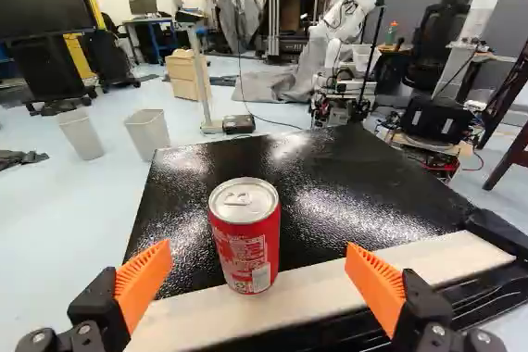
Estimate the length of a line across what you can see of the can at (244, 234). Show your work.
Actual span ≈ 11.5 cm
Edge pixels: (244, 177), (244, 294)
Span in pixels = 294 − 177 = 117 px
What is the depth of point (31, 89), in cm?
303.2
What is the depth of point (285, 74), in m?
3.819
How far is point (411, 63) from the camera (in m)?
2.082
